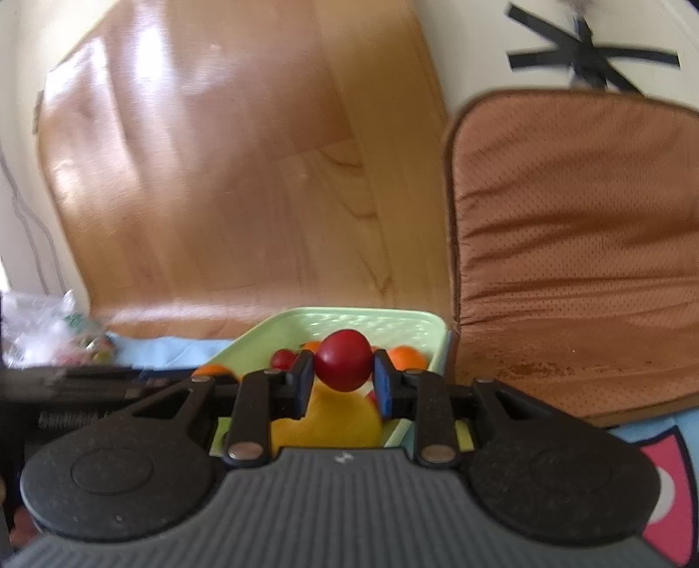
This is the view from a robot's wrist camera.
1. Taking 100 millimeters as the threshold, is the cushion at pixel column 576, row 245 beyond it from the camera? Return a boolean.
True
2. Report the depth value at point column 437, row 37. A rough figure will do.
234 millimeters
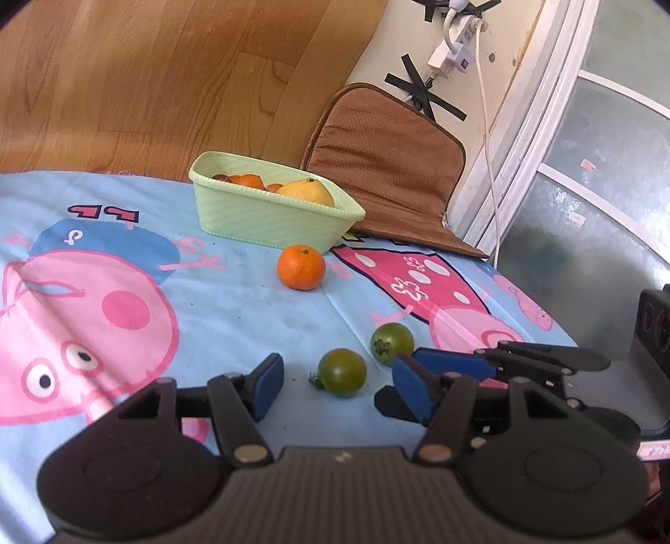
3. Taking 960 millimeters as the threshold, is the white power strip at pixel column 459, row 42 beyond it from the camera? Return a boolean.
False
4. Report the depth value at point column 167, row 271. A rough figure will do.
200 millimeters
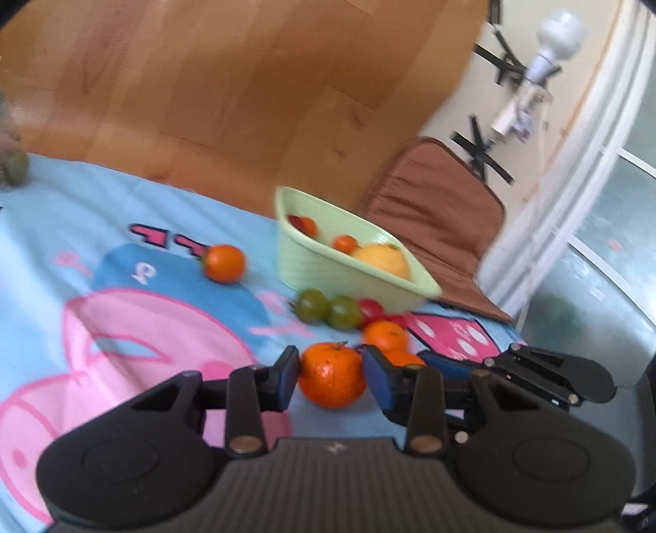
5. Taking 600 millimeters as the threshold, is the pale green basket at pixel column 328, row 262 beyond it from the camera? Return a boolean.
False
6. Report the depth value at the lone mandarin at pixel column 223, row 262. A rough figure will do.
215 millimeters
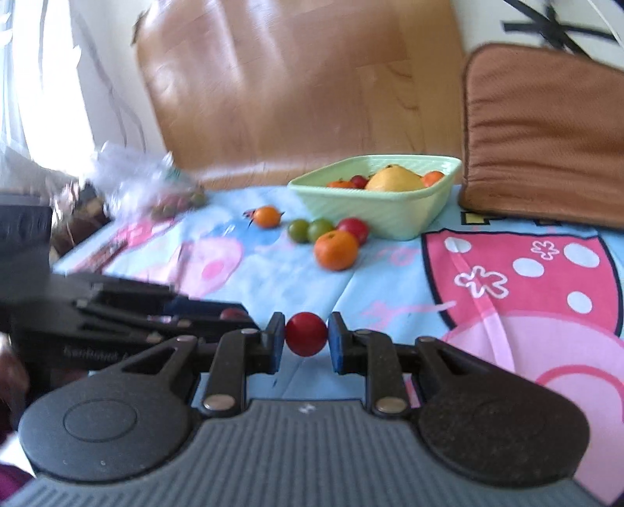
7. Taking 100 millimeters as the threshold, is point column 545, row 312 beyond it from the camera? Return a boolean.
True
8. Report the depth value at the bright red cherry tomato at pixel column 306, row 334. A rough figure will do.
135 millimeters
